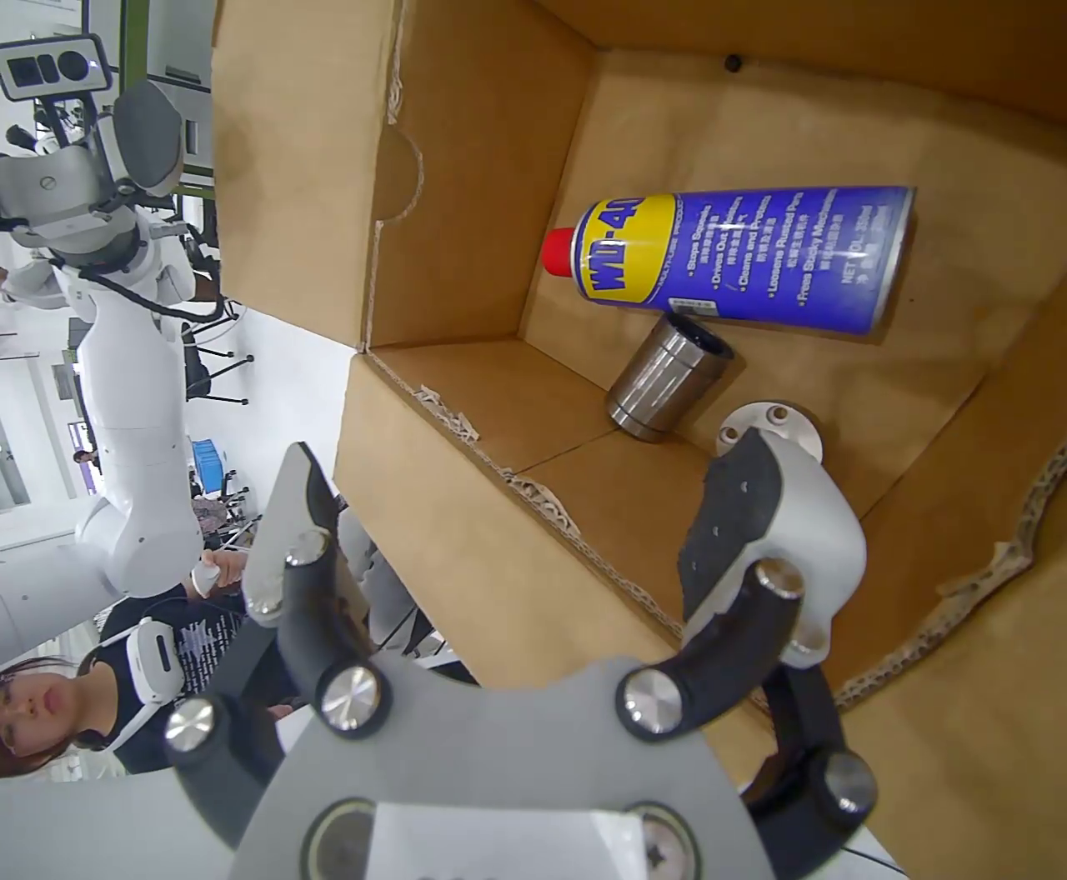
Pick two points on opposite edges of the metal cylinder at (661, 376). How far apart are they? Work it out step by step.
Physical span ~ 4.8 cm
Endpoints: (633, 356), (695, 401)
Apparent span = sqrt((695 - 633)**2 + (401 - 356)**2) = 77 px
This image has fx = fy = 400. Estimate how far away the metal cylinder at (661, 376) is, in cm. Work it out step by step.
Depth = focal length * physical span / apparent span = 400 * 4.8 / 77 = 24.9 cm
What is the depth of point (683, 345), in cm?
23.2
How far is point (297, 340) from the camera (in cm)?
228.0
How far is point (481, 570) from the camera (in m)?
0.21
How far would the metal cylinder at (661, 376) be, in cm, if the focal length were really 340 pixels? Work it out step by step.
Depth = focal length * physical span / apparent span = 340 * 4.8 / 77 = 21.2 cm
